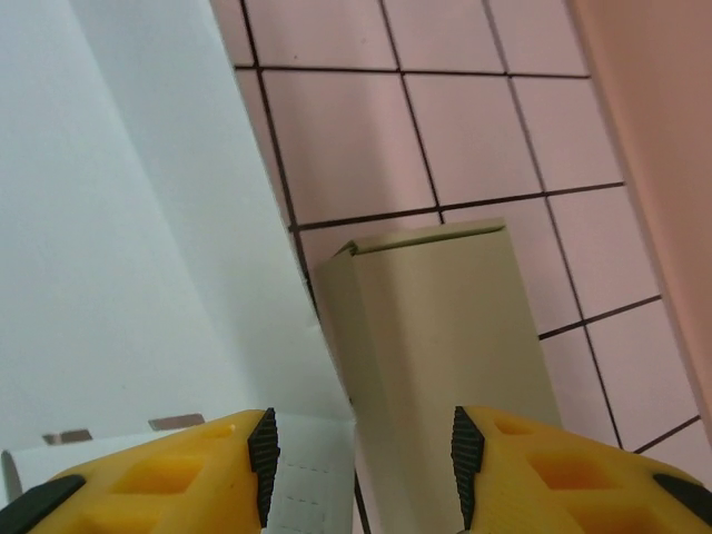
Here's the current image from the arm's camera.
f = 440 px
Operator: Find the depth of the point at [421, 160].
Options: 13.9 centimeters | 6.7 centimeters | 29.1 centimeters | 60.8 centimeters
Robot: 29.1 centimeters
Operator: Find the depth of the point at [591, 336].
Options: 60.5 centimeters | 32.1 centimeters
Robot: 32.1 centimeters
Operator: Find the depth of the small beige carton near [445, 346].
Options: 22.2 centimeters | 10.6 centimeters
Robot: 22.2 centimeters
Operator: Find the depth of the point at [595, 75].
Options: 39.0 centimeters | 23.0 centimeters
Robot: 39.0 centimeters
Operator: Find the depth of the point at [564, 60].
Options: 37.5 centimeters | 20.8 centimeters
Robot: 37.5 centimeters
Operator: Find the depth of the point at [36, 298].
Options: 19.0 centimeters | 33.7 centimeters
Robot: 19.0 centimeters
